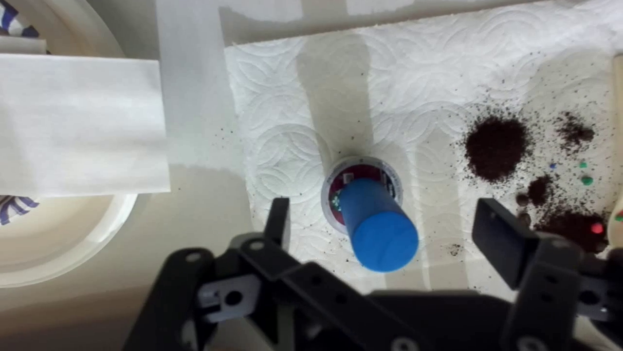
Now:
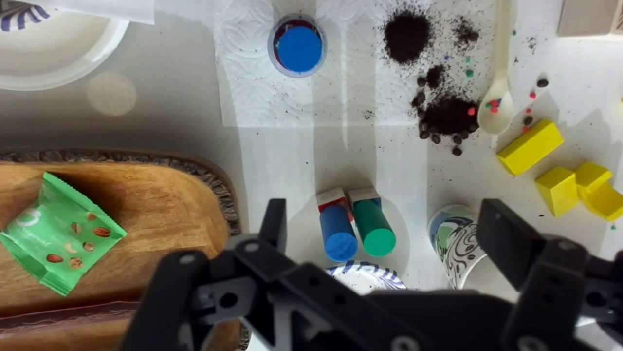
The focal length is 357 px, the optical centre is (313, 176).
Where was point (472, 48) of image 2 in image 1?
[586, 149]
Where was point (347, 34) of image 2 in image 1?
[416, 156]
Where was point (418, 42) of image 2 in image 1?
[512, 153]
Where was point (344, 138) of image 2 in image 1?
[427, 282]
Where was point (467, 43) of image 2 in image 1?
[578, 143]
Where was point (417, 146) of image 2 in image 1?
hidden
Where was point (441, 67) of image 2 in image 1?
[546, 178]
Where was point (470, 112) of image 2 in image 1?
[594, 228]
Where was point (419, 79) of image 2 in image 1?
[519, 196]
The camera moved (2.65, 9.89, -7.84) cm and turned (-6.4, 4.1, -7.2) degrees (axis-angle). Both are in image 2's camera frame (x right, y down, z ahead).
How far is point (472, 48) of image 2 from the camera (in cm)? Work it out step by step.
In image 1: (586, 149)
Lens distortion: small
Without the rotation = (586, 149) rotated by (6.4, -4.1, 7.2) degrees = (553, 143)
Parallax in y = 143 − 48 = 95 px
Pixels from centre = 143 − 176 = -33 px
Depth = (focal length × move down − pixels from centre × move ahead) / parallax = (357 × 9.89 − (-33) × (-7.84)) / 95 = (3530.73 − 258.72) / 95 = 3272.01 / 95 = 34.4 cm
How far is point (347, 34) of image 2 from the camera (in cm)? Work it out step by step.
In image 1: (416, 156)
Lens distortion: small
Without the rotation = (416, 156) rotated by (6.4, -4.1, 7.2) degrees = (394, 128)
Parallax in y = 128 − 34 = 94 px
Pixels from centre = 128 − 176 = -48 px
Depth = (focal length × move down − pixels from centre × move ahead) / parallax = (357 × 9.89 − (-48) × (-7.84)) / 94 = (3530.73 − 376.32) / 94 = 3154.41 / 94 = 33.6 cm
